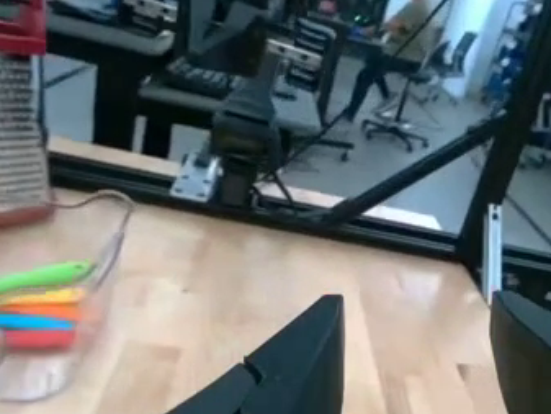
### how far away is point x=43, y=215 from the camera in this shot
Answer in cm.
64.9

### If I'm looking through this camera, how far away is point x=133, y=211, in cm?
71.7

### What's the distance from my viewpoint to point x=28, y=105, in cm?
60.3

